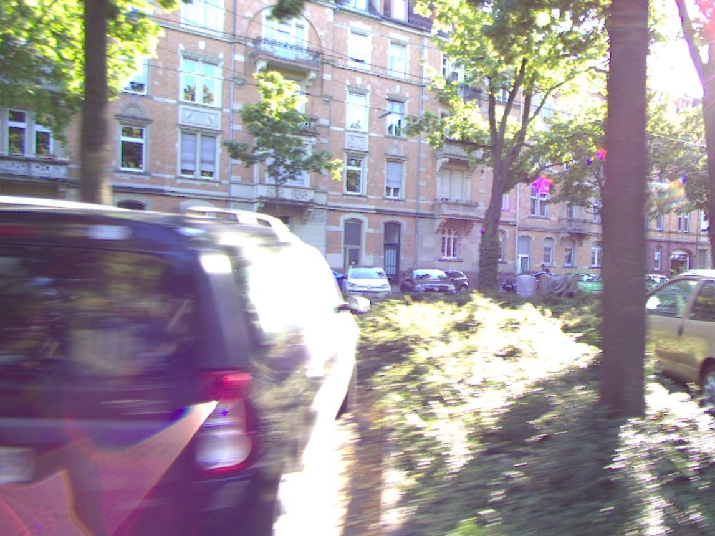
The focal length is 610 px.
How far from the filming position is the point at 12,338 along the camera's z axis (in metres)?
2.23

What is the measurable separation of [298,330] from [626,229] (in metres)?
2.02

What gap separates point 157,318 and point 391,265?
38.1m

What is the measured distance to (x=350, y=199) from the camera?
38.4 metres

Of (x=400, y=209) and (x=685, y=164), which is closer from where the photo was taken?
(x=685, y=164)

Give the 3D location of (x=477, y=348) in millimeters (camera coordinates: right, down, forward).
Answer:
(1231, 790, 6163)

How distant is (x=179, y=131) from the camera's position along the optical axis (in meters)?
33.6

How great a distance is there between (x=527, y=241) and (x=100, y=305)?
45.9 meters

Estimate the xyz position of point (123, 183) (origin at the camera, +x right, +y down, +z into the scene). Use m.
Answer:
(-11.70, -4.07, 32.03)

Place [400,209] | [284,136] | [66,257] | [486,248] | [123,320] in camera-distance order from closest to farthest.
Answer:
[66,257], [123,320], [284,136], [486,248], [400,209]

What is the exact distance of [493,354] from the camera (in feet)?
17.5

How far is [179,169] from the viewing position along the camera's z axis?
33673mm

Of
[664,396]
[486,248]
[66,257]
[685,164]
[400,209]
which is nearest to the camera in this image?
[66,257]

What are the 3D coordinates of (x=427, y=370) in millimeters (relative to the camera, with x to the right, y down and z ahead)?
(671, 934, 5763)

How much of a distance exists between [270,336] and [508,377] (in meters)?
2.76

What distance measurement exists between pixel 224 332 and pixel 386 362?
4.70 m

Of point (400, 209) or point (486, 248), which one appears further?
point (400, 209)

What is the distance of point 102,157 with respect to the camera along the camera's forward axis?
724cm

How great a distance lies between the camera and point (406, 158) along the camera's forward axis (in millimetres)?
40367

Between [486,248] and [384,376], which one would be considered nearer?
[384,376]

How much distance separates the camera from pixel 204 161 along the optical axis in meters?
34.2

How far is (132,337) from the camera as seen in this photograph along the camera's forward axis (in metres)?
2.34

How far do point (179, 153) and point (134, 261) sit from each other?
33166 millimetres
